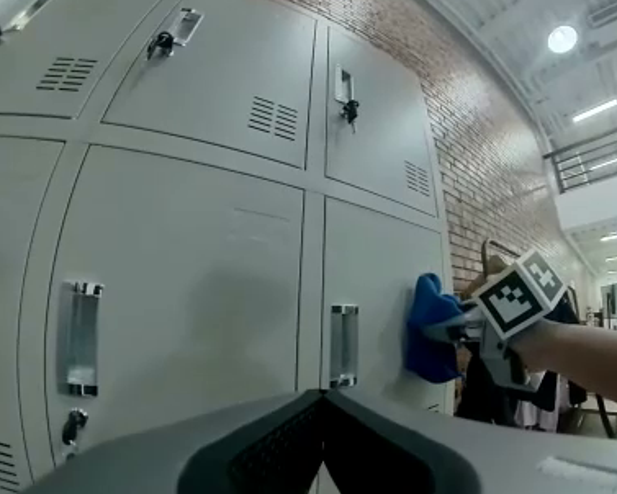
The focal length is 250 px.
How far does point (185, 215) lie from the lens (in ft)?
0.818

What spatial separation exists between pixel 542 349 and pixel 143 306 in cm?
42.1

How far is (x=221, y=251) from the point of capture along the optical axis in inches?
10.10

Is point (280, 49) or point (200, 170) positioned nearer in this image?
point (200, 170)

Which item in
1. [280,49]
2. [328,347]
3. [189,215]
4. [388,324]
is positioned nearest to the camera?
[189,215]

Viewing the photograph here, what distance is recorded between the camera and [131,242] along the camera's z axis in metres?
0.218

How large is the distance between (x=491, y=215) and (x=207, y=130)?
2.508 meters

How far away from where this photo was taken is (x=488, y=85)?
3.338 metres

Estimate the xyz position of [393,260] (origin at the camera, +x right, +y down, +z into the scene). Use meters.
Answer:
(0.131, 0.020, 0.368)

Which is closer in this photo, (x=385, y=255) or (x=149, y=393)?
(x=149, y=393)

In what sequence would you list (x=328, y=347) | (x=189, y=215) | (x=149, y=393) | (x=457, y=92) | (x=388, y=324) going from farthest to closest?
(x=457, y=92)
(x=388, y=324)
(x=328, y=347)
(x=189, y=215)
(x=149, y=393)

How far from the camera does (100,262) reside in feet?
0.654

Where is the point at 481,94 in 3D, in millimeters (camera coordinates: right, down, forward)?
(2584, -2422, 3013)

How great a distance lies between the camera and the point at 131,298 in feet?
0.671

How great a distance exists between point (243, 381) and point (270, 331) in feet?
0.200

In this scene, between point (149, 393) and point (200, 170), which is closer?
point (149, 393)

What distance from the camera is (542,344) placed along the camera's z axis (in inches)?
7.61

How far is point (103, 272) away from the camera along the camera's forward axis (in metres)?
0.199

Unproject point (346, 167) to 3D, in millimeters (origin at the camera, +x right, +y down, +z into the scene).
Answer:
(57, -123, 373)

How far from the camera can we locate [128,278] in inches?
8.19

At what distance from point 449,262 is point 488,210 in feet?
6.903

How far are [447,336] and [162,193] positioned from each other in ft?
1.268

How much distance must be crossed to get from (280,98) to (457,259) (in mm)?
1615
